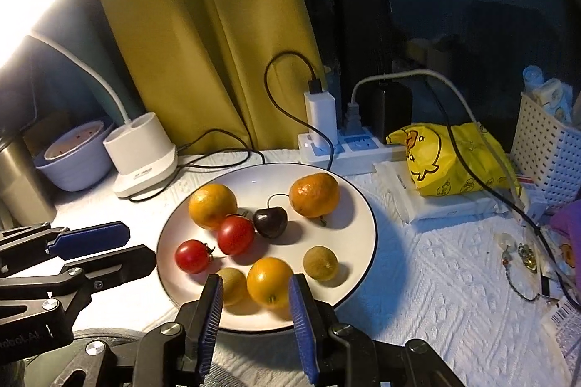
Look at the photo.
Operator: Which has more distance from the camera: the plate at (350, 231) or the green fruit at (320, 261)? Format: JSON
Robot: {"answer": "plate"}
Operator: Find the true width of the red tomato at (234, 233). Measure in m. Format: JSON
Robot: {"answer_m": 0.027}
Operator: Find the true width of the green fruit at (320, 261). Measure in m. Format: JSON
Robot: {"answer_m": 0.025}
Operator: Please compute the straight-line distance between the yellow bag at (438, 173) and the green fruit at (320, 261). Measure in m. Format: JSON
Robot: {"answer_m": 0.132}
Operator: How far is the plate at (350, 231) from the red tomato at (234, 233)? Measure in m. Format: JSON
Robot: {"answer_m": 0.095}
